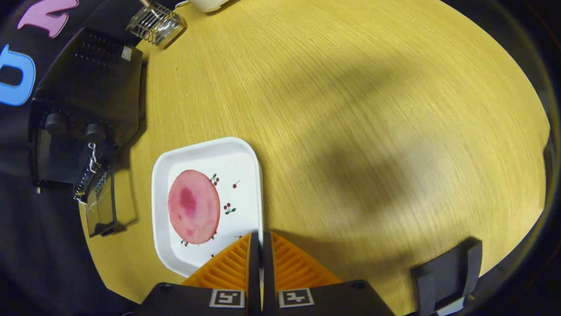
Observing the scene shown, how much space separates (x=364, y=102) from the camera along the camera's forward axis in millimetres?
144

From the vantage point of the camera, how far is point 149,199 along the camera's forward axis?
0.23 m

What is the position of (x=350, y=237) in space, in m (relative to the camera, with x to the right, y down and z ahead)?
(0.053, 0.067, 0.136)

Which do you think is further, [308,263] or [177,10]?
[177,10]

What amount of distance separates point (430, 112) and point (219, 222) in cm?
20.9

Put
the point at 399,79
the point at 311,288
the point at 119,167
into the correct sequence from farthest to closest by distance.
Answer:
the point at 119,167 → the point at 399,79 → the point at 311,288

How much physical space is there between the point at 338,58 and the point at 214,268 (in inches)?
7.87

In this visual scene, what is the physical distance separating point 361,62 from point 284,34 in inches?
3.65

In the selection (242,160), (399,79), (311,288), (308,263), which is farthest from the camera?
(242,160)

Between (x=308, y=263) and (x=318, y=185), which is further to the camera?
(x=318, y=185)

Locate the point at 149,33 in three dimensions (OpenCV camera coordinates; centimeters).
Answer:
(-24.5, -27.4, 25.8)

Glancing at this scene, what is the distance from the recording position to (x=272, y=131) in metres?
0.17

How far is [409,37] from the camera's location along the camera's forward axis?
0.13 metres

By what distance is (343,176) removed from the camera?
145mm

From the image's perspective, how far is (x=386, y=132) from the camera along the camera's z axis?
0.14 metres

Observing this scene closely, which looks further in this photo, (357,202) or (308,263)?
(357,202)

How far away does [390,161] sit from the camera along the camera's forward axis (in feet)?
0.43

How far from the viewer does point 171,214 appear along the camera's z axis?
20.3cm

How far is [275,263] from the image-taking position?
101mm

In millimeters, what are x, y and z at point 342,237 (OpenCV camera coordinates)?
(47, 68, 138)

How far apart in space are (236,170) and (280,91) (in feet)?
0.30

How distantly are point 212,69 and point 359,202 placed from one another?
0.732 ft

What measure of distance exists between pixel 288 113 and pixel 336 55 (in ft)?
0.25
